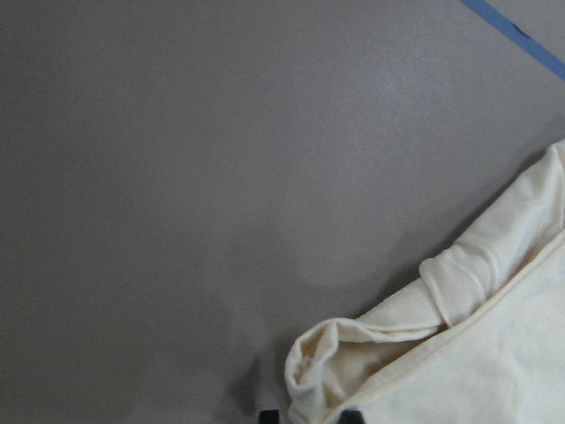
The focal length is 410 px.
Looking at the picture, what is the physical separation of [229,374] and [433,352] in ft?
0.300

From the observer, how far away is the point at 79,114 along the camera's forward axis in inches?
6.02

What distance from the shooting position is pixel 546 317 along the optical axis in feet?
0.697

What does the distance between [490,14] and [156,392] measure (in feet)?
0.808

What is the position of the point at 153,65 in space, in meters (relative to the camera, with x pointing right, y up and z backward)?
(-0.051, 0.059, -0.163)

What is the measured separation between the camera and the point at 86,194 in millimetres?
152

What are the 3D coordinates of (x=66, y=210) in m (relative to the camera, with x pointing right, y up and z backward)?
(-0.079, 0.001, -0.149)

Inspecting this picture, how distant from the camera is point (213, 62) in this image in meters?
0.171

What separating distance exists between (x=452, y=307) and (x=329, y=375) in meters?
0.066

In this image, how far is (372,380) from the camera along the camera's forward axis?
0.573 ft

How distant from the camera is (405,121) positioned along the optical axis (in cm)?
19.8

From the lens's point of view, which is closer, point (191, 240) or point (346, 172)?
point (191, 240)

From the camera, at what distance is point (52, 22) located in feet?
0.499

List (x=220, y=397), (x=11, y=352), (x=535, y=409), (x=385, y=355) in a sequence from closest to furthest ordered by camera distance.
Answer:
1. (x=11, y=352)
2. (x=220, y=397)
3. (x=385, y=355)
4. (x=535, y=409)

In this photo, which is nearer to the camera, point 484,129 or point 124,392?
point 124,392

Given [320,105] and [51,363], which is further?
[320,105]

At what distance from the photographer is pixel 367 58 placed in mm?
194

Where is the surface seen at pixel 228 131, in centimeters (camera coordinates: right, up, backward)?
(-2.3, 3.5, -17.1)

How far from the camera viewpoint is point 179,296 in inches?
6.29

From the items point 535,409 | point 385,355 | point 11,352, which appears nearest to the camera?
point 11,352

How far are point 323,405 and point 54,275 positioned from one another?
4.54 inches

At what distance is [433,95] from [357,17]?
54 mm

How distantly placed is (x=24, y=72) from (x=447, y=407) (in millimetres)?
223
